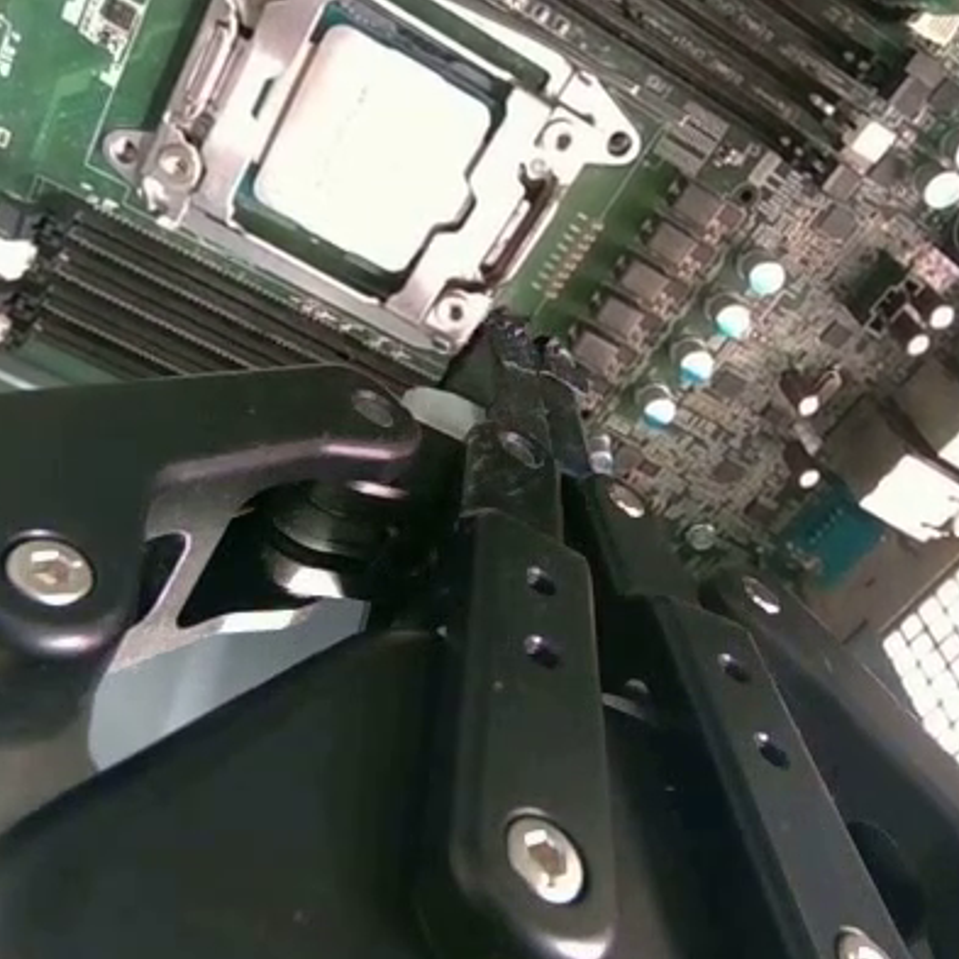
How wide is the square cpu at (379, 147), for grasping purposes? About 4.3 cm.
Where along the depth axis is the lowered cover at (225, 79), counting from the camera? About 20.1 cm.
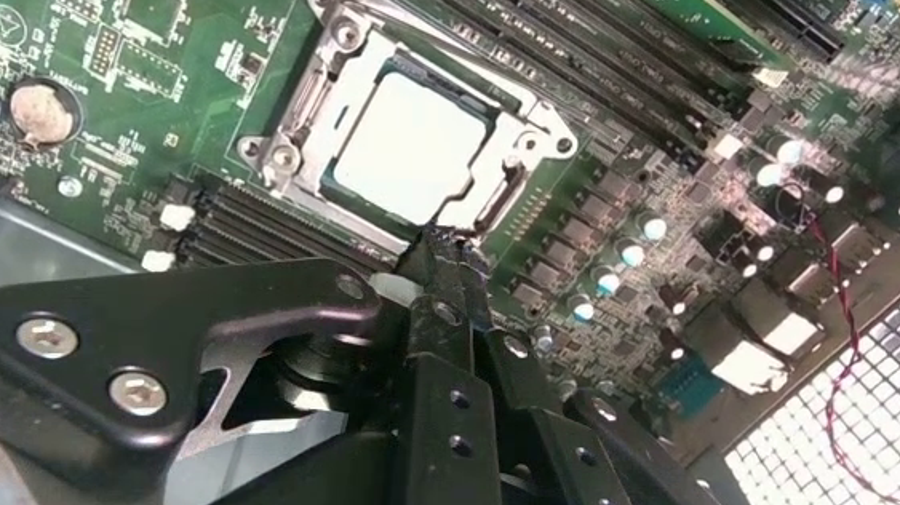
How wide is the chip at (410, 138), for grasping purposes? About 4.1 cm.
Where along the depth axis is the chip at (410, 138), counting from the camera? About 21.1 cm.
